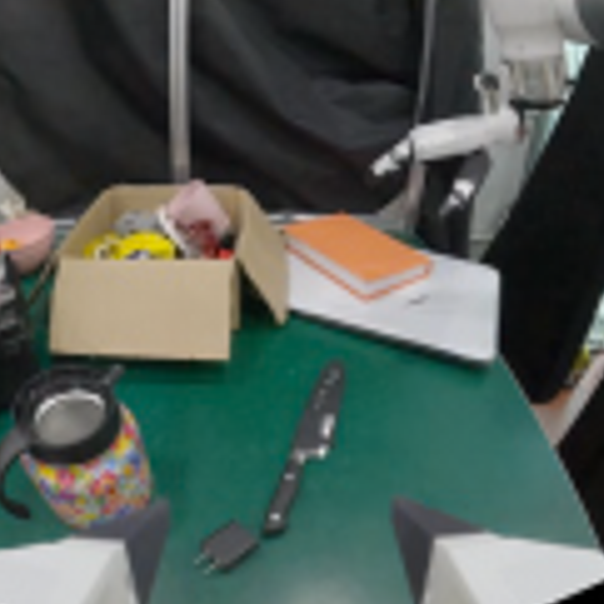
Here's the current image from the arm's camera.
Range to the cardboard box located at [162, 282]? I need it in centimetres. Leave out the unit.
52
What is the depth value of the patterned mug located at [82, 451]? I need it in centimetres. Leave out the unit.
29
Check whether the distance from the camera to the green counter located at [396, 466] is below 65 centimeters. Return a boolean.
true
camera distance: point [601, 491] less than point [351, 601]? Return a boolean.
false
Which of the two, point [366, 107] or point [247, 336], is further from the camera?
point [366, 107]
